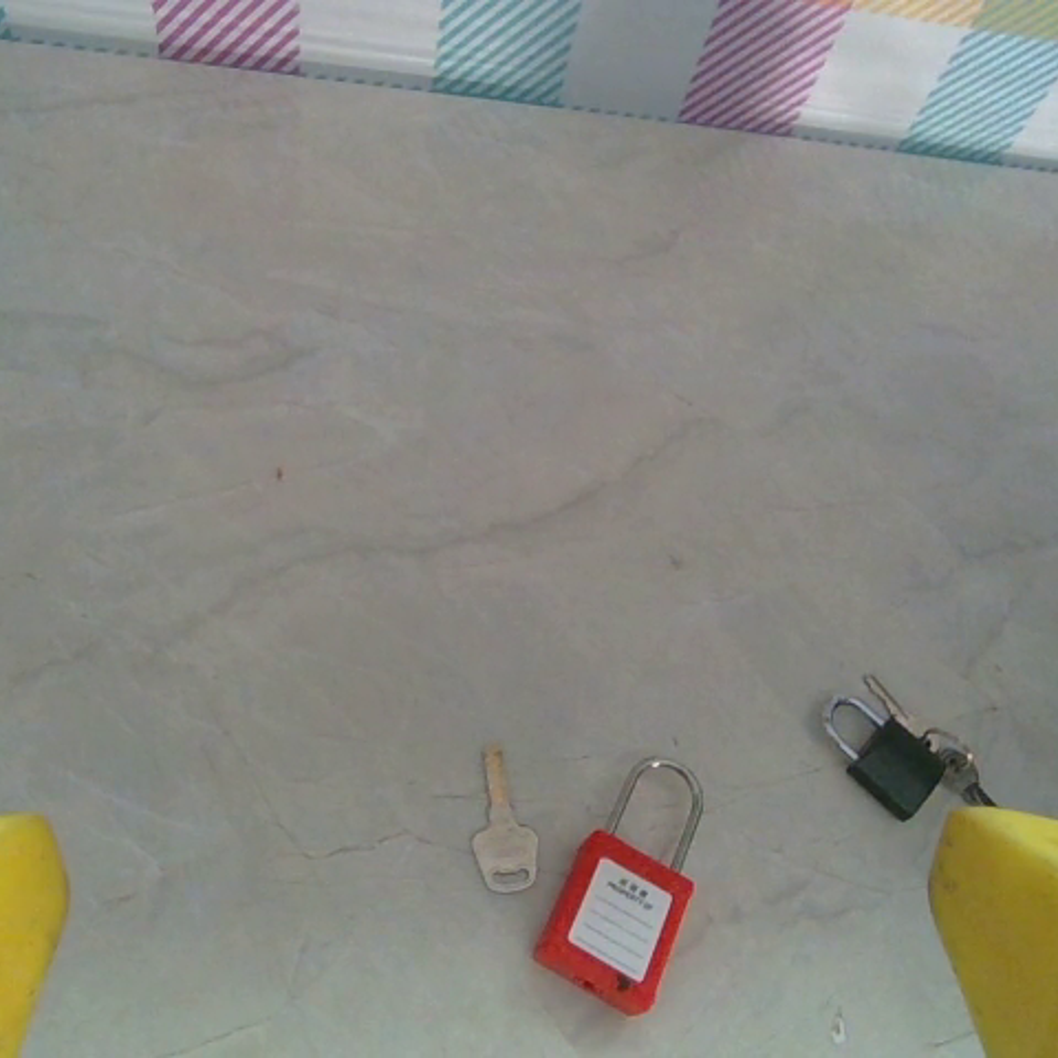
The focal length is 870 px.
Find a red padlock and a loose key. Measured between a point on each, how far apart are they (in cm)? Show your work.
Red padlock: pixel (618, 922), depth ≈ 28.4 cm
Loose key: pixel (503, 838), depth ≈ 31.1 cm
Offset in the image plane ≈ 4.1 cm
Depth offset = 31.1 - 28.4 = 2.7 cm
Distance = sqrt(offset in the image plane^2 + depth offset^2) = sqrt(4.1^2 + 2.7^2) = 4.9 cm
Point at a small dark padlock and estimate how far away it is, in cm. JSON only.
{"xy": [893, 765], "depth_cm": 34.1}
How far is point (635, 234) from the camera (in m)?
0.515
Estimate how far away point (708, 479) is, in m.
0.421
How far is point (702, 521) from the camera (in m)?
0.406
